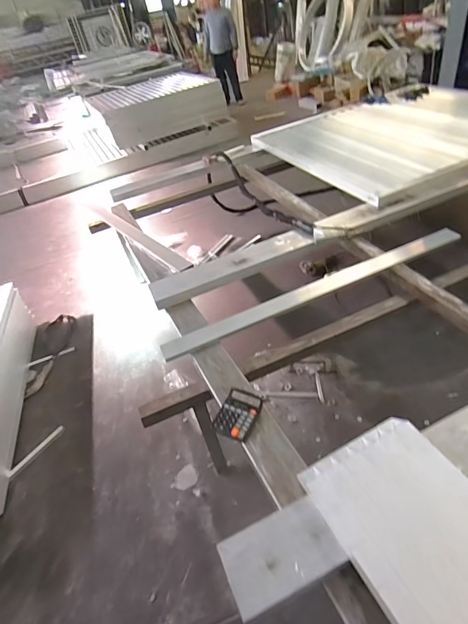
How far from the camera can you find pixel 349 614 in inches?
29.17

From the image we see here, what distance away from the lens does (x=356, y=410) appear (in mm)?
1686

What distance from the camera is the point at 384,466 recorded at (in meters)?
0.841

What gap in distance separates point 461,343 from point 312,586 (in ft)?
4.996

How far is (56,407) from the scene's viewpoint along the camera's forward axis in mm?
1940

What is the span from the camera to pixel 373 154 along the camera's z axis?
2.159m

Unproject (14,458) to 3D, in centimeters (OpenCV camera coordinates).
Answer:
(-100.5, 67.2, 174.8)

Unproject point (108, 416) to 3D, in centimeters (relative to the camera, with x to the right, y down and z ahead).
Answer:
(-61.2, 51.1, 186.6)

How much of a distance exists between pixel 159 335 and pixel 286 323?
885 mm

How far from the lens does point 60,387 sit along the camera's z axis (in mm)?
2051

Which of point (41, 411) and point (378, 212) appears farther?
point (41, 411)

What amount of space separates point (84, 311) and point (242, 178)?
1325 mm

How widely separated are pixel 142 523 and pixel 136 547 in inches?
3.20

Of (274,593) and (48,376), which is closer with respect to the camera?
(274,593)

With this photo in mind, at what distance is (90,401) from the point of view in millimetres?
1958

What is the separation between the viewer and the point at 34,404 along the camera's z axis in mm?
1978

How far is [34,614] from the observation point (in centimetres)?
129.2

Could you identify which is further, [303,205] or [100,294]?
[100,294]

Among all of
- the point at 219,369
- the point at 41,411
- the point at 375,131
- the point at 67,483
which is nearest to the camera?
the point at 219,369

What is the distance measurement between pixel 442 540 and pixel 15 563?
1.483 m

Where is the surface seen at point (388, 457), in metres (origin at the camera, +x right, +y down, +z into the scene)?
(0.346, 0.327, 0.857)

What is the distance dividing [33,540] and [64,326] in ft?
4.004

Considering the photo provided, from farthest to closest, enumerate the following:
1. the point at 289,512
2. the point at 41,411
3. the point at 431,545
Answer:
the point at 41,411, the point at 289,512, the point at 431,545
